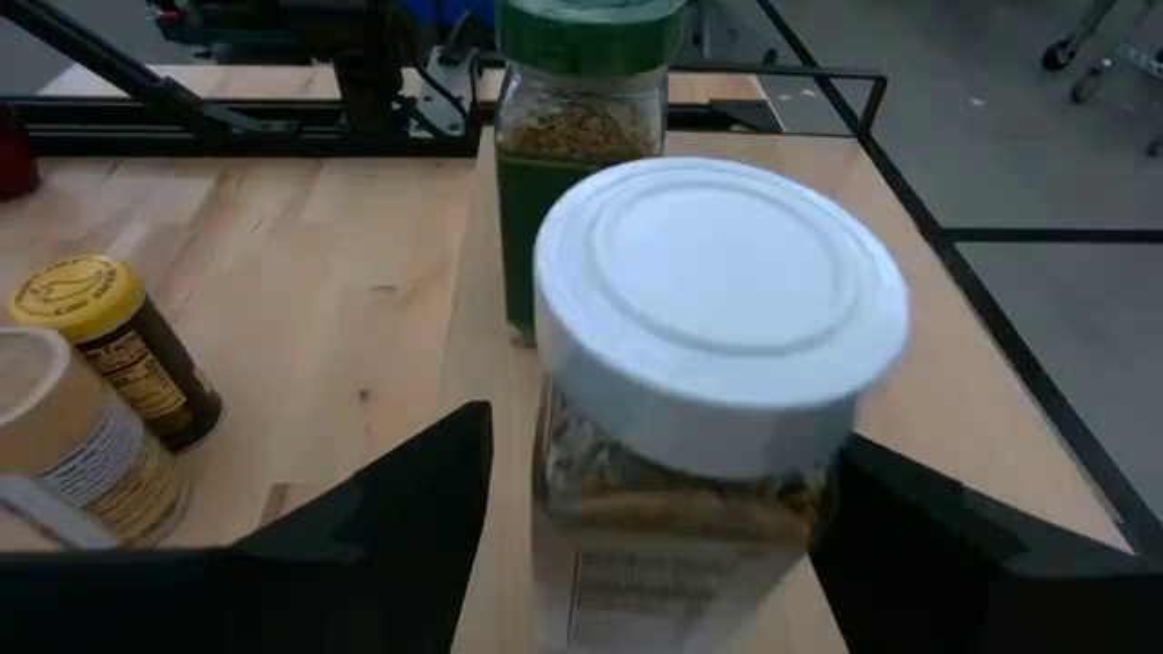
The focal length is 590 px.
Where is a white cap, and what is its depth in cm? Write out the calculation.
Pixel: (724, 293)
Opposite edges: (550, 210), (854, 403)
Span in the image = sqrt((854 - 550)**2 + (403 - 210)**2) = 360 px
Physical span ~ 4.2 cm
Distance = focal length * physical span / span in the image = 590 * 4.2 / 360 = 6.9 cm
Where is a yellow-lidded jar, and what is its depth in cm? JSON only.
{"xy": [82, 298], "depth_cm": 25.9}
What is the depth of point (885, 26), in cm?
291.0
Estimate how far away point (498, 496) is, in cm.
16.3
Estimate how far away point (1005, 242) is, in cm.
177.0
